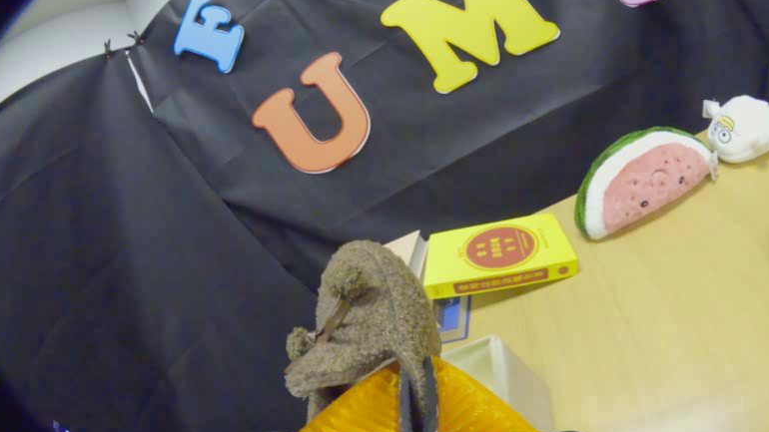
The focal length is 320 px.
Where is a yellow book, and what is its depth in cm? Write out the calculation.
Location: (512, 253)
Edge pixels: (424, 269), (568, 243)
Size in the image = √((568 - 424)² + (269 - 243)²) = 146 px
True size ≈ 27.0 cm
Depth = focal length · true size / size in the image = 320 · 27.0 / 146 = 59.2 cm
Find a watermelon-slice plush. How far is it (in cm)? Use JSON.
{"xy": [658, 161], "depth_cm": 46.8}
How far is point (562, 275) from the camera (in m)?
0.522
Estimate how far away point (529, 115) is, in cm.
74.7
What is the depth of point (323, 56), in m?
0.717
